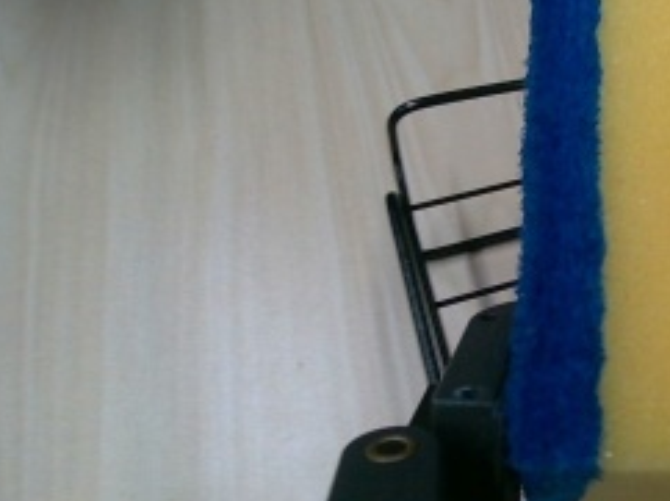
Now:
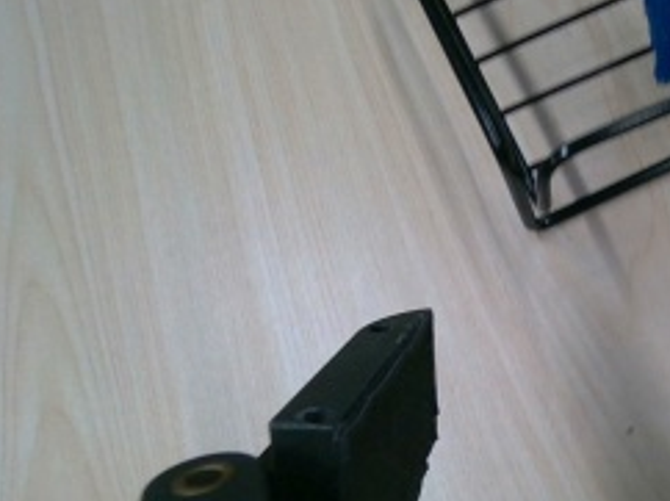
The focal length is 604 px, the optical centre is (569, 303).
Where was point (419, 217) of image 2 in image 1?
hidden
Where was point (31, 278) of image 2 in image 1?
out of view
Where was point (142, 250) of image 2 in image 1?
out of view
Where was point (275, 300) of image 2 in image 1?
out of view
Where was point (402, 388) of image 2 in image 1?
on the gripper
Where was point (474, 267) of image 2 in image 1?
out of view
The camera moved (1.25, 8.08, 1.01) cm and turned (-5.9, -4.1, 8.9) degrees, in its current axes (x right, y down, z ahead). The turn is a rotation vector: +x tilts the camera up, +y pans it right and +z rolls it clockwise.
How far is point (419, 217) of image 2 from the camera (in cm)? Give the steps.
Match in image 1: hidden, so can't triangulate
Depth by eye ~ 18.5 cm
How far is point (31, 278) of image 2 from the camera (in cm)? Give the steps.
Match in image 1: out of view, so can't triangulate
Depth by eye ~ 19.2 cm
